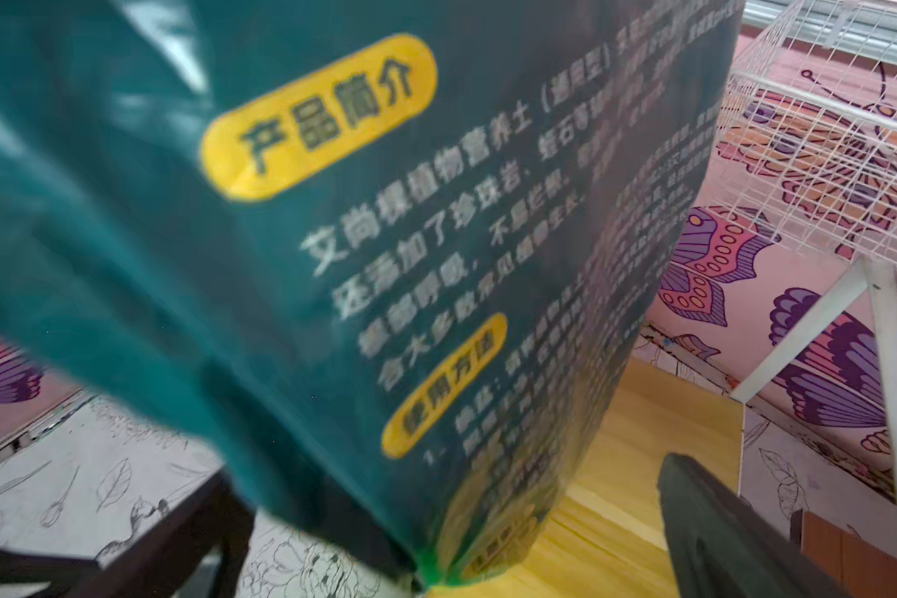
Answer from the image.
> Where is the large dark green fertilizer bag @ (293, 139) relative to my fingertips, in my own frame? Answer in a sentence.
Measured from the fingertips in the gripper frame, the large dark green fertilizer bag lies 2.0 centimeters to the left, 7.6 centimeters up and 1.3 centimeters back.
